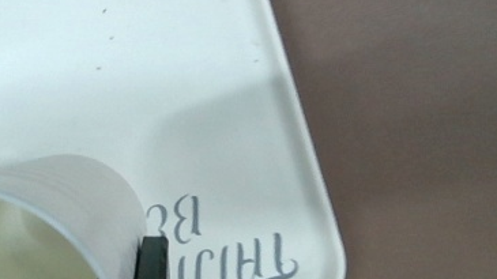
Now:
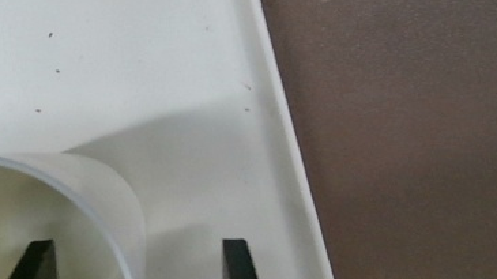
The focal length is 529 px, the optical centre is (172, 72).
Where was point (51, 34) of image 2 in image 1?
[104, 10]
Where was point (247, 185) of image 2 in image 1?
[257, 118]
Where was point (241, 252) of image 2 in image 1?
on the gripper
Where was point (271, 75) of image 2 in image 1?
[273, 34]
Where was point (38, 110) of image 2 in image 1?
[98, 68]
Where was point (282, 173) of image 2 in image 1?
[284, 108]
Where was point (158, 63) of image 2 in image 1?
[187, 28]
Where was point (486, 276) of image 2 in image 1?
[441, 179]
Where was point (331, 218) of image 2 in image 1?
[322, 140]
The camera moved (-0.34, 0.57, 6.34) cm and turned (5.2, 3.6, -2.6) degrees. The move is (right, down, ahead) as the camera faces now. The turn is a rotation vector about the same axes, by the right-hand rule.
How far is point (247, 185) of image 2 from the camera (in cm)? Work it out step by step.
Same point in image 1: (257, 118)
Lens distortion: small
Corrected for the turn = (257, 118) rotated by (-5.2, -3.6, 2.6) degrees = (221, 169)
Parallax in x = 221 − 247 = -26 px
Pixels from centre = 221 − 172 = 49 px
Depth = (focal length × move right − pixels from centre × move ahead) / parallax = (529 × (-0.34) − 49 × 6.34) / (-26) = (-179.86 − 310.66) / (-26) = -490.52 / (-26) = 18.9 cm
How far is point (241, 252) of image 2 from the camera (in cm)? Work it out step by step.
Same point in image 1: it moves with the camera, so can't triangulate
Estimated depth ≈ 14.6 cm
